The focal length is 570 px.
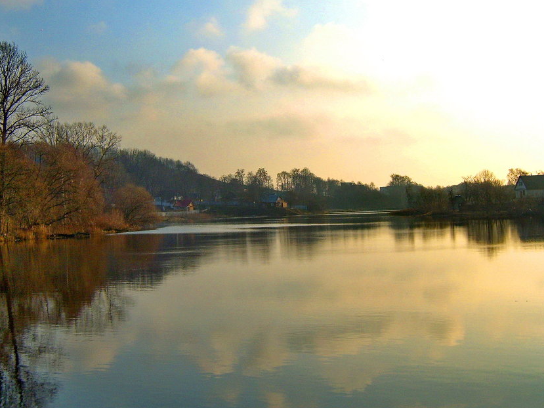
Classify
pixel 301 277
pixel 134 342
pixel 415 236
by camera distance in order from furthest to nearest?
pixel 415 236
pixel 301 277
pixel 134 342

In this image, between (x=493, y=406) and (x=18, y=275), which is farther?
(x=18, y=275)

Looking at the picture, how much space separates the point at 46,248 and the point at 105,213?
73.2 feet

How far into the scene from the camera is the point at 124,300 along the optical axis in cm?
1193

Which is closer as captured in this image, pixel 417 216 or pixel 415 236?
pixel 415 236

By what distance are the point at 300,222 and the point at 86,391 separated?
60414mm

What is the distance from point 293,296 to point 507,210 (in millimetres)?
54385

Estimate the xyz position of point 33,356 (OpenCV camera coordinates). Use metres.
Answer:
(-3.21, 2.05, 7.60)

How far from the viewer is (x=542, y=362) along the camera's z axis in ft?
22.7

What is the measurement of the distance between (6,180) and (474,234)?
26.5 metres

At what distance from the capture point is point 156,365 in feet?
23.3

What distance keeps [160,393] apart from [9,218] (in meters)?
31.2

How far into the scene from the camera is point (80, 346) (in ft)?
26.6

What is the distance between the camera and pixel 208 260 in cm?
2046

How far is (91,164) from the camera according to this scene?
5033 centimetres

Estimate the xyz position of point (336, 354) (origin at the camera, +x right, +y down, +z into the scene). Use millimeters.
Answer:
(836, 1962, 7414)

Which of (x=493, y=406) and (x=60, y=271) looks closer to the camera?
(x=493, y=406)

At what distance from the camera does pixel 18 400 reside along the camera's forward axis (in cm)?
593

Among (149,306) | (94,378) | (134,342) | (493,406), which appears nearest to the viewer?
(493,406)

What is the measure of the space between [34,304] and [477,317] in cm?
853

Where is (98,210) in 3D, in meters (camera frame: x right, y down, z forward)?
(-13.54, 0.49, 44.24)

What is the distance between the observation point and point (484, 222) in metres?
48.1

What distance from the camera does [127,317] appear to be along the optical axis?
1008cm
